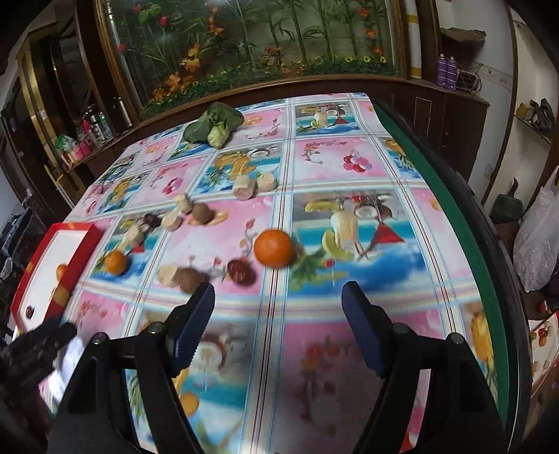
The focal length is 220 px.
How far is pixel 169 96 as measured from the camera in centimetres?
107.6

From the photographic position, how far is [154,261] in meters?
0.217

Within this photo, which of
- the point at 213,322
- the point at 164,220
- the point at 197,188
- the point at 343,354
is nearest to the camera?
the point at 343,354

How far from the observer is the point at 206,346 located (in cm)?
14.5

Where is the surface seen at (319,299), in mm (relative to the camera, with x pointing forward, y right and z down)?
(158, 33, 53)

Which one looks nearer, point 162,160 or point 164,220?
point 164,220

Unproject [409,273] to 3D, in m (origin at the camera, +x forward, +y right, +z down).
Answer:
(0.153, 0.111, 0.036)

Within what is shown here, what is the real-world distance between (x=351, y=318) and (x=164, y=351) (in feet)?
0.275

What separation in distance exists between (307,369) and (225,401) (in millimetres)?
64

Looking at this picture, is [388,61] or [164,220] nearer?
[164,220]

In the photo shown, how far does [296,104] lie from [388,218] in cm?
35.9

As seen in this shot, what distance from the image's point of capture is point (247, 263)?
0.183 meters

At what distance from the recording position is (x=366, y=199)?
0.221 metres

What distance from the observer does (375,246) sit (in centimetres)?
17.9

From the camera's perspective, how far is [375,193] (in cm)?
22.4

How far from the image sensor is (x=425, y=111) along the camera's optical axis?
889 millimetres

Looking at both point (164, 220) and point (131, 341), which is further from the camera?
point (164, 220)

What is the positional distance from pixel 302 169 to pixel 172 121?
127.7cm

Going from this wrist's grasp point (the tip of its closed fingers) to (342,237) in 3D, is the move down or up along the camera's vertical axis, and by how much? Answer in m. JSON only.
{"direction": "up", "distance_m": 0.030}

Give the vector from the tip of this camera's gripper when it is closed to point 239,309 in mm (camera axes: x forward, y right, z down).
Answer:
(35, -32, 27)

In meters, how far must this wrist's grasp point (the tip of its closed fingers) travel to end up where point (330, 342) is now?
0.056

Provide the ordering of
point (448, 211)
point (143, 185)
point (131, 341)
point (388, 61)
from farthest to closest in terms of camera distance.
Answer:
1. point (388, 61)
2. point (143, 185)
3. point (448, 211)
4. point (131, 341)

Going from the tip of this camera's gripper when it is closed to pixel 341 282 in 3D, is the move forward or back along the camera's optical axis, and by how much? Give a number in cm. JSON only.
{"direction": "forward", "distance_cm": 3.4}

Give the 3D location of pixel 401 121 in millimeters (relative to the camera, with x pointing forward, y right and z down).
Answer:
(341, 251, -219)

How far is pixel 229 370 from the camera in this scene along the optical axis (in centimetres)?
12.9

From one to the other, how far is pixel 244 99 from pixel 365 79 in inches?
27.18

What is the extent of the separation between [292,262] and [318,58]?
4.161 feet
